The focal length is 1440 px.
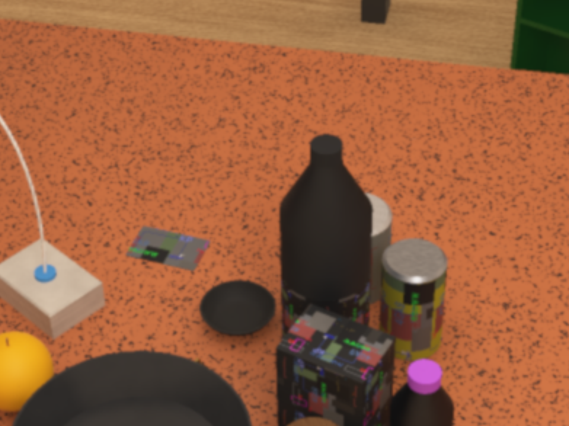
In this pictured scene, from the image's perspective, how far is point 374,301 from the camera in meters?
1.587

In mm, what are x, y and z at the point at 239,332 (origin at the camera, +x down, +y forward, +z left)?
(129, 1556, 49)

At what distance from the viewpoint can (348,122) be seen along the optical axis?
1.840 meters

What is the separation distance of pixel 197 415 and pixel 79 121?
53.1cm

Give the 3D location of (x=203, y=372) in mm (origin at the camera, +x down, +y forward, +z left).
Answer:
(163, 1464, 83)

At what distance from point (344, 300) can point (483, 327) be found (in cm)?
24.4

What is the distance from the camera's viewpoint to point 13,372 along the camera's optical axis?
1.432 metres

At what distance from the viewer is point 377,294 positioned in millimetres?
1582

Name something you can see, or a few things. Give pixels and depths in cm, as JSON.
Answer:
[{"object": "bowl", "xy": [237, 307], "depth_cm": 158.6}]

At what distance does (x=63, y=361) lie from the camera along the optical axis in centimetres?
153.3

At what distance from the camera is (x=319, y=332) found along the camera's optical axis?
1.335m

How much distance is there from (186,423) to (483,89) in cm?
67.3

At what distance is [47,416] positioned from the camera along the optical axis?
4.744 ft

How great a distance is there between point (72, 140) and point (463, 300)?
1.810ft

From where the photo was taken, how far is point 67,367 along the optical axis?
1.527 meters
